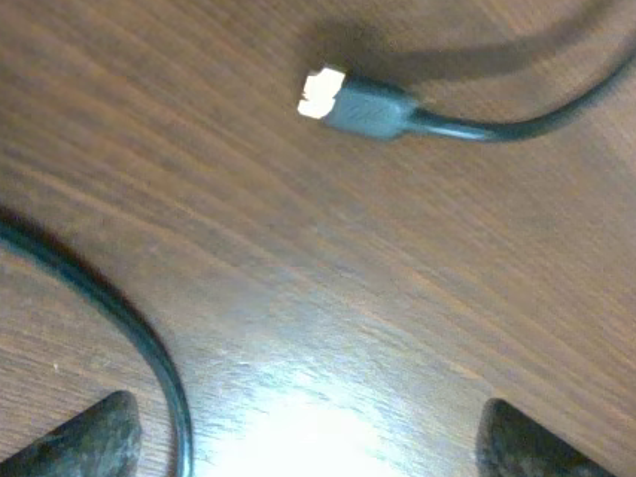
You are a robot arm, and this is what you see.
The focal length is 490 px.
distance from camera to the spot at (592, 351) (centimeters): 21
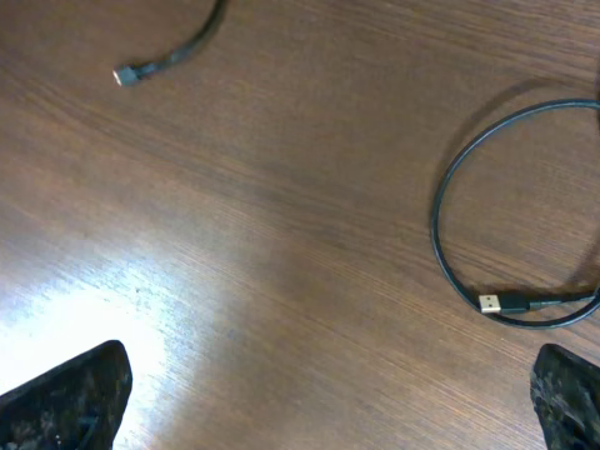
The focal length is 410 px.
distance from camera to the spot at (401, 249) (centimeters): 30
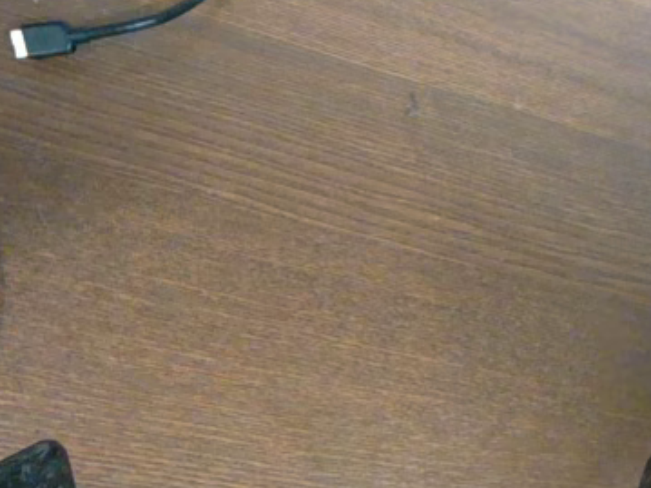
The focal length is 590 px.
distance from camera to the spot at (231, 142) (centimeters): 30
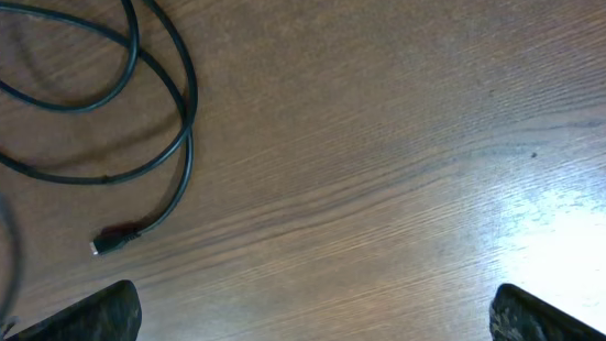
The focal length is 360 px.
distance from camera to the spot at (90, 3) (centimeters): 25
